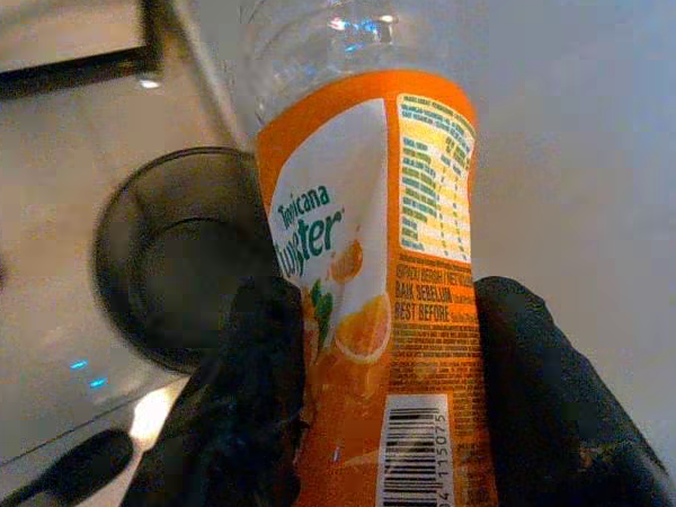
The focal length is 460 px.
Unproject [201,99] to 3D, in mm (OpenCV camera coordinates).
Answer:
(-217, -244, 727)

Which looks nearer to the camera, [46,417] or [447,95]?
[447,95]

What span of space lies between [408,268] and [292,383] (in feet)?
0.09

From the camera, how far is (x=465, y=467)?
0.07 meters

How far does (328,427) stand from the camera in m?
0.07

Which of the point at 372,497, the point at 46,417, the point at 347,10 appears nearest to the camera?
the point at 372,497

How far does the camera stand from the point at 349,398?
7.1cm

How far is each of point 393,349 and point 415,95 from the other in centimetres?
4.5

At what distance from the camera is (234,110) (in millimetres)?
646

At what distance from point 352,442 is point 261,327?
0.02 m

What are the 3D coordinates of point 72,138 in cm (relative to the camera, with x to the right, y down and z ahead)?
(-38.5, -16.8, 66.8)

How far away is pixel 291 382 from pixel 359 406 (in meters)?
0.01

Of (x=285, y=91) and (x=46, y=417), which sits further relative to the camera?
(x=46, y=417)

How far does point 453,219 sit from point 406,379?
1.17 inches

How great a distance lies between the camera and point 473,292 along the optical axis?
0.08m

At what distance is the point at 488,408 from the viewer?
76mm

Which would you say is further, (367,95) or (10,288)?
(10,288)

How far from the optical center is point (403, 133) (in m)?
0.08

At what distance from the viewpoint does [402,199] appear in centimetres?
7.6

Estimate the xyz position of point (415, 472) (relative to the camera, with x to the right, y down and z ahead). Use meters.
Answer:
(0.011, 0.033, 0.067)

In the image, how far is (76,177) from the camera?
662mm

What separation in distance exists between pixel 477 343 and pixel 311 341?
0.093 ft

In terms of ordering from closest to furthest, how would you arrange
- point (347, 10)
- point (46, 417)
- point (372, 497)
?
point (372, 497)
point (347, 10)
point (46, 417)
